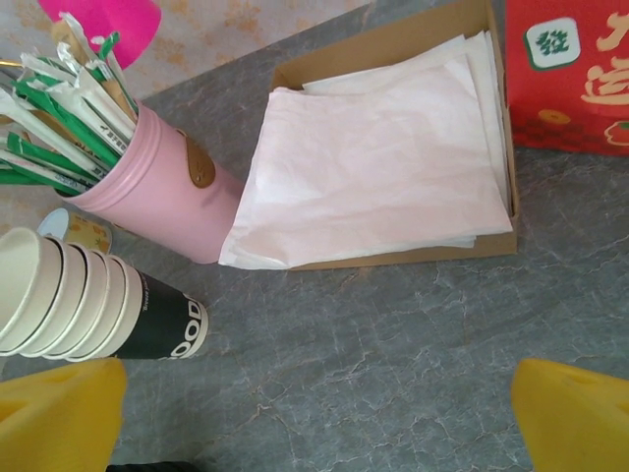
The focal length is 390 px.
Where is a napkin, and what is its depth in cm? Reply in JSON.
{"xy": [380, 171], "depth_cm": 32.4}
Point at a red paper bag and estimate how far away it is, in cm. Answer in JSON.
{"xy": [566, 44], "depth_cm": 21.2}
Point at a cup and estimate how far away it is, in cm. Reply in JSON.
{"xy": [64, 225], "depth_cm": 47.9}
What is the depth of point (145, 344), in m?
0.33
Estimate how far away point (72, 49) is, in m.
0.26
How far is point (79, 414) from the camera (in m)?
0.08
